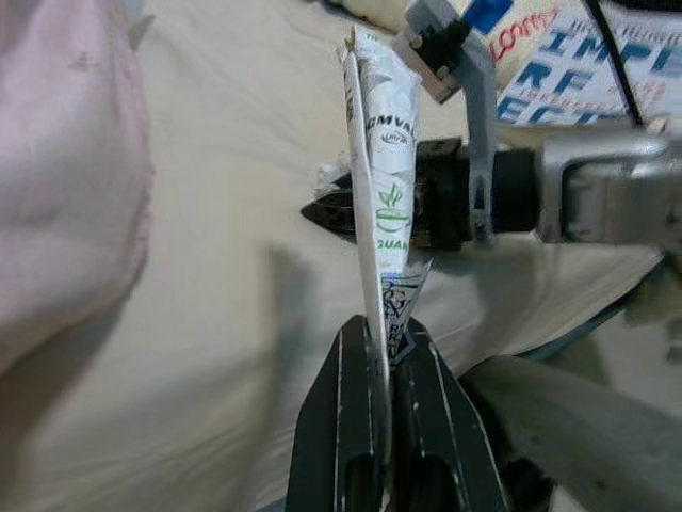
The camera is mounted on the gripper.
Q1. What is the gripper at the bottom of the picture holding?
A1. A crumpled white printed wrapper

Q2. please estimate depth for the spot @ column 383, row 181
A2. 10.7 cm

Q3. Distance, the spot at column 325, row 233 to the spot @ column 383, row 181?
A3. 10.3 cm

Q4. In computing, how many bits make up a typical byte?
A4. Eight bits

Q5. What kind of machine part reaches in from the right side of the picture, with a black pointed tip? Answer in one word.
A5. Gripper

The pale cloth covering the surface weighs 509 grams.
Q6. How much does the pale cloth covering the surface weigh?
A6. The pale cloth weighs 509 grams.

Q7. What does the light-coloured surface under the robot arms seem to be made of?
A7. Cloth

